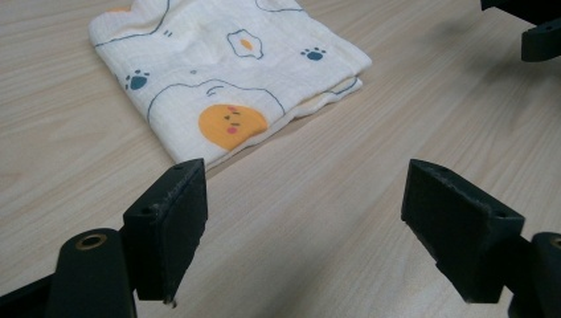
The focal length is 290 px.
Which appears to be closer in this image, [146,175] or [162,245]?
[162,245]

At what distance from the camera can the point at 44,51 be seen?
191 mm

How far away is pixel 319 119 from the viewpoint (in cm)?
18.7

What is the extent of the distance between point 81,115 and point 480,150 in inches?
9.83

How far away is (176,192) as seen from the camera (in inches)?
2.93

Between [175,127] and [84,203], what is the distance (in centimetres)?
5.6

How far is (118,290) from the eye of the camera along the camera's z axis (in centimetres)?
5.0

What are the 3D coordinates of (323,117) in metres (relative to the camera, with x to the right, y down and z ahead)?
(0.028, -0.028, 0.189)

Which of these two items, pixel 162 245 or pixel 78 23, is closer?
pixel 162 245

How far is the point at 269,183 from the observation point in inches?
6.08

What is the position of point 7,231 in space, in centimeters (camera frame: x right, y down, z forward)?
(-11.9, 3.1, 12.4)

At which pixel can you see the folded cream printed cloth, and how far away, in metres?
(228, 73), 0.186 metres

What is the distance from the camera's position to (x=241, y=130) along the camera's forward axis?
0.527 ft

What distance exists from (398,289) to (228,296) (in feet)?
0.25

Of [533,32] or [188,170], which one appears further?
[533,32]

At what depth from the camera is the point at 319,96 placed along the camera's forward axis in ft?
0.63

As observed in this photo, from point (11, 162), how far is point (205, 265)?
4.41 inches

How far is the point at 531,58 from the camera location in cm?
19.0
